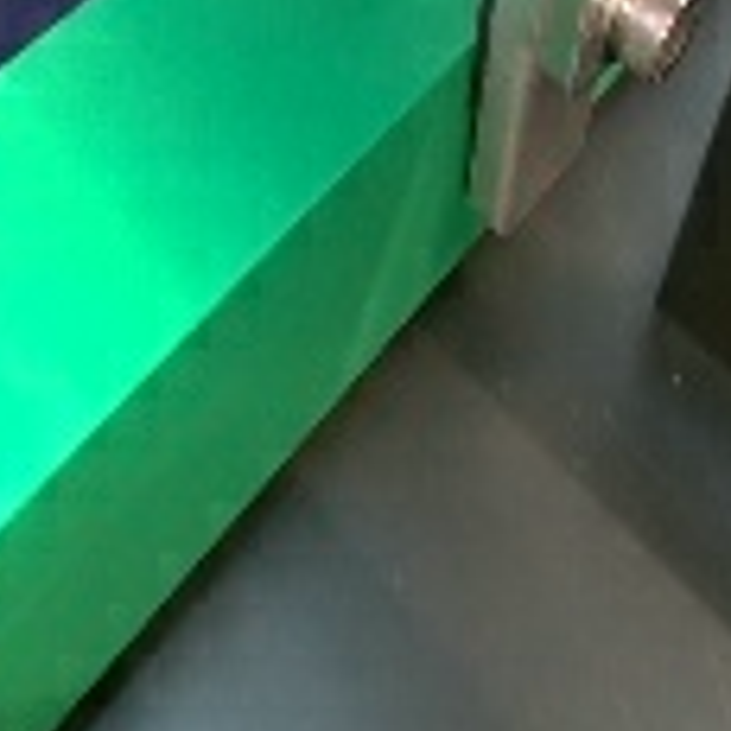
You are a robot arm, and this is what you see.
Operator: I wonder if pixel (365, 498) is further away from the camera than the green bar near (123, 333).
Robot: Yes.
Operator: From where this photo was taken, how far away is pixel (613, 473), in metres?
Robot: 0.147 m.
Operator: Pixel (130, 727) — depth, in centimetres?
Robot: 12.9 cm.
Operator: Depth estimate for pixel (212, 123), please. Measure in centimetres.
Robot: 12.9 cm.
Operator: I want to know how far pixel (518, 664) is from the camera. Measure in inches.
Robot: 5.3 in.
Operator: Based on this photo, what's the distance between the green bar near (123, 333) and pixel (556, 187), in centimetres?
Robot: 8.2 cm.
